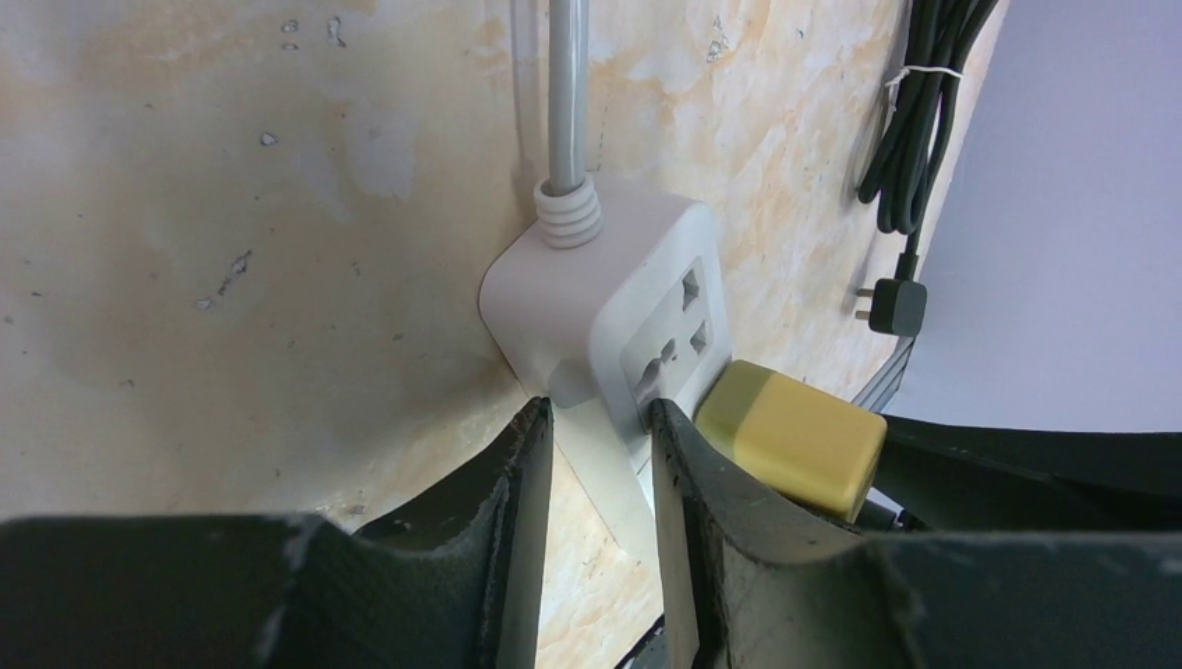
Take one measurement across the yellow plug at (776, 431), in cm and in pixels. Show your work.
Physical size ≈ 4.6 cm
Endpoints: (703, 401), (873, 473)
Apparent size = √((873 − 703)² + (473 − 401)²) = 185 px
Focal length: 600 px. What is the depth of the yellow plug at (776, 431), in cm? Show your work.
Distance = focal length × physical size ÷ apparent size = 600 × 4.6 ÷ 185 = 14.9 cm
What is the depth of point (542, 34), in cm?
12.1
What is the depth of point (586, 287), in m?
0.12
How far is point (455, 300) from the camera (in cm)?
12.7
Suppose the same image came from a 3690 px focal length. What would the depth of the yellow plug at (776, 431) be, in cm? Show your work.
Distance = focal length × physical size ÷ apparent size = 3690 × 4.6 ÷ 185 = 91.8 cm
